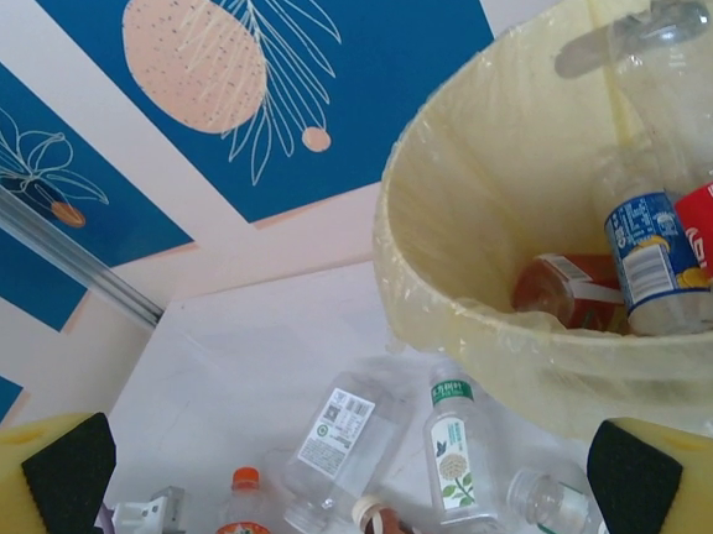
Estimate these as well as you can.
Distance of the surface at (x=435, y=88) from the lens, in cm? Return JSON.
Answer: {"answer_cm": 50.3}
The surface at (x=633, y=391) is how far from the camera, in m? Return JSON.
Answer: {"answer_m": 0.177}
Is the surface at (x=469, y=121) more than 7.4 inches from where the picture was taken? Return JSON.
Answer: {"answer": true}
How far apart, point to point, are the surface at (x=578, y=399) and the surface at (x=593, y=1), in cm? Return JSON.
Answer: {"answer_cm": 26.3}
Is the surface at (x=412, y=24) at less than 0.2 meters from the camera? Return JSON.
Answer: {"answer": false}
